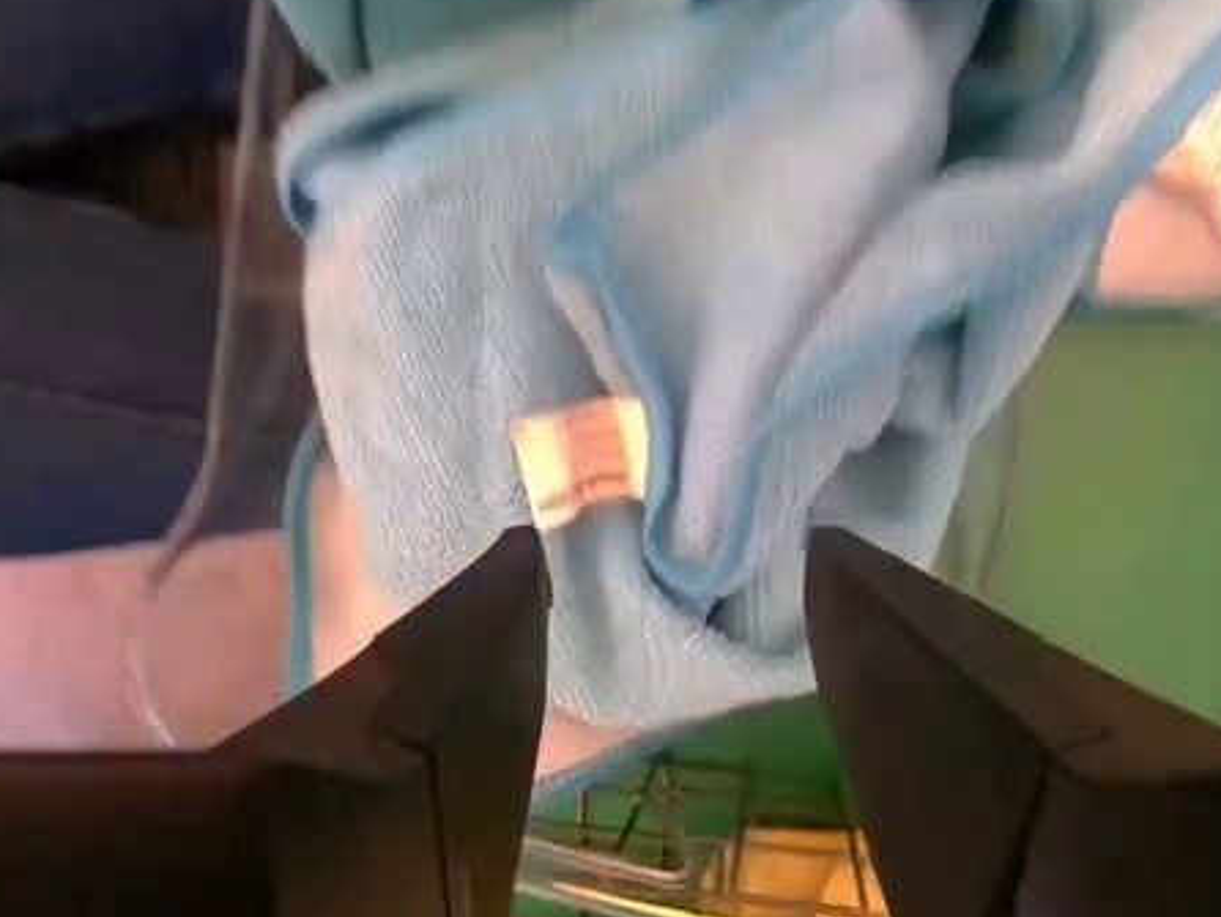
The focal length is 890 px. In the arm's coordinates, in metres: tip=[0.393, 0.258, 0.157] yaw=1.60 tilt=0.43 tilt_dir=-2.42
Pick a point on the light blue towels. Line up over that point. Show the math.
Light blue towels: at (762, 296)
Where the gripper would land: (736, 522)
Gap right in the picture: about 0.004 m
Gap up in the picture: about 0.041 m
Picture right, in the arm's axes = (cos(yaw), sin(yaw)) = (cos(1.60), sin(1.60)) = (-0.029, 1.000)
Picture up, in the arm's axes = (-sin(yaw), cos(yaw)) = (-1.000, -0.029)
Move = gap right * picture right + gap up * picture up = 0.004 * (-0.029, 1.000) + 0.041 * (-1.000, -0.029) = (-0.041, 0.003) m
Goal = tip + move = (0.393, 0.258) + (-0.041, 0.003) = (0.352, 0.261) m
Distance to move = sqrt((-0.041)^2 + 0.003^2) = 0.041 m
Lined up before moving (within 0.02 m)? 0.041 >= 0.02, so no
